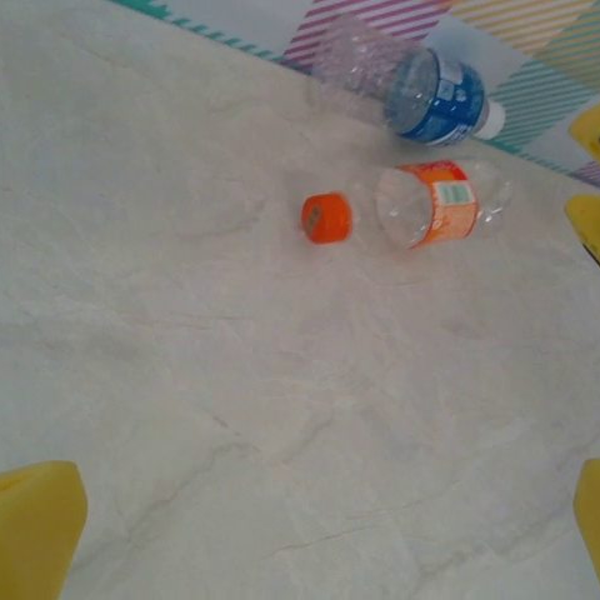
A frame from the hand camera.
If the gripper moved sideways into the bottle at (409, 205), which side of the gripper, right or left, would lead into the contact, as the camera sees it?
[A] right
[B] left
A

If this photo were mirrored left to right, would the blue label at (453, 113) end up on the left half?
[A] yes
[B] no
A

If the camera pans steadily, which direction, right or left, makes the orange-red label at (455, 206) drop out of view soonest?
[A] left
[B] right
A

